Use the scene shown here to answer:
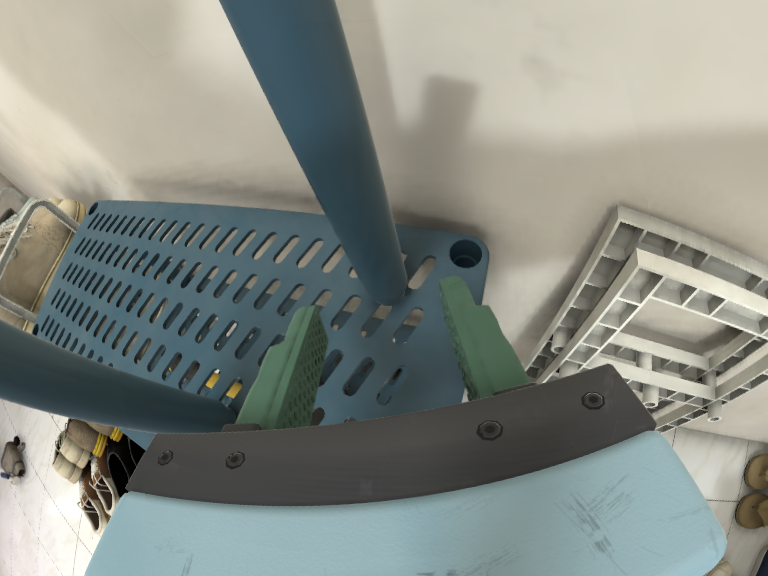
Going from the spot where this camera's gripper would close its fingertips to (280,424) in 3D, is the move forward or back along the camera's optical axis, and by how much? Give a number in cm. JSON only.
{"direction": "back", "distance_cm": 6.4}

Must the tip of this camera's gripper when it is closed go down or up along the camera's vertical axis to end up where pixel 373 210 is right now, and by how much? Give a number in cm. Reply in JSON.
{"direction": "up", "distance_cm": 4.0}

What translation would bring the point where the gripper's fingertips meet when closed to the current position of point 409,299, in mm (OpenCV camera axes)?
(17, -3, 64)

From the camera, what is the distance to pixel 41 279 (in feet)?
1.23

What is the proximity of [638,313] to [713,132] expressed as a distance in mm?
194

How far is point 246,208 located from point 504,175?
0.21 meters

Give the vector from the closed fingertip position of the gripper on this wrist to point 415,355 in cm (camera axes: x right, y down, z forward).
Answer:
(2.0, 3.0, 4.8)

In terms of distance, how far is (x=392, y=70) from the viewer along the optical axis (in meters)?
0.14

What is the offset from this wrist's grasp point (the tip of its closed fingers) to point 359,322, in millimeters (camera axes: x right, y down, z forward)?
(-14, 11, 63)

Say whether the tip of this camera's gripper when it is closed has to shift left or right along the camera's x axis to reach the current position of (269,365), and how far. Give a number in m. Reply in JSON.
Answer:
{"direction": "left", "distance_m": 0.039}

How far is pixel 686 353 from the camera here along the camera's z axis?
0.718 feet

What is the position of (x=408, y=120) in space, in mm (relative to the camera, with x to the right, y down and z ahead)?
(13, -90, 169)

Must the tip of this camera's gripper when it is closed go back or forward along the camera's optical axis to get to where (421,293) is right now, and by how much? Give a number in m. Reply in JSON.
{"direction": "forward", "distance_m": 0.064}

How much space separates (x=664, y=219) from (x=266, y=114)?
0.26 m

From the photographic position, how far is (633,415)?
0.153 ft

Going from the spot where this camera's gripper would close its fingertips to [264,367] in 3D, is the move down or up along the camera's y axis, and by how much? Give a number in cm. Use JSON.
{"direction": "down", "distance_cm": 1.7}

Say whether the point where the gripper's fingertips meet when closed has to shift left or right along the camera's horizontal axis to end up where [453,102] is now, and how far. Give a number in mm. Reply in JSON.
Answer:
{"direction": "right", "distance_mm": 35}

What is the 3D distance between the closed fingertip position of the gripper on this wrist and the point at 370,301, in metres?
0.07

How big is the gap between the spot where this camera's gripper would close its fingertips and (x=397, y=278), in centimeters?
3.5

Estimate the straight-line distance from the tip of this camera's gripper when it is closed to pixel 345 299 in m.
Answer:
0.07
